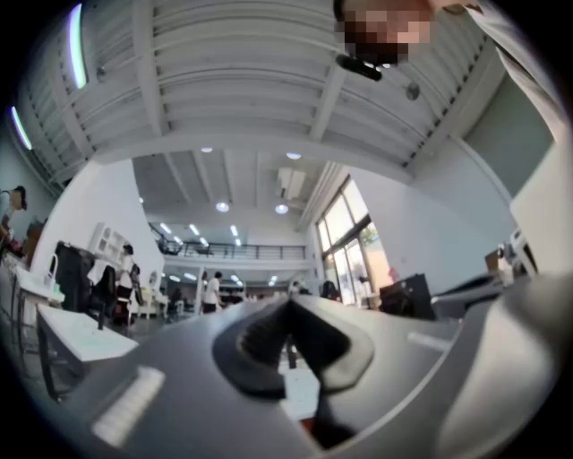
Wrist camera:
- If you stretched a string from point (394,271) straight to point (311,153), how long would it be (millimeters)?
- 2133 mm
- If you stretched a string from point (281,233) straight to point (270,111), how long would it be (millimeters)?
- 6225 mm
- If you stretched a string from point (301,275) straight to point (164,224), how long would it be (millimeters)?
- 8074 mm
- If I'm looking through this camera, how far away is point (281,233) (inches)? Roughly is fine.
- 285 in
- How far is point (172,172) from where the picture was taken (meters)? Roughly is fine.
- 4.60 m
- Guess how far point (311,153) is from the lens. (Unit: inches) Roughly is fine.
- 58 in
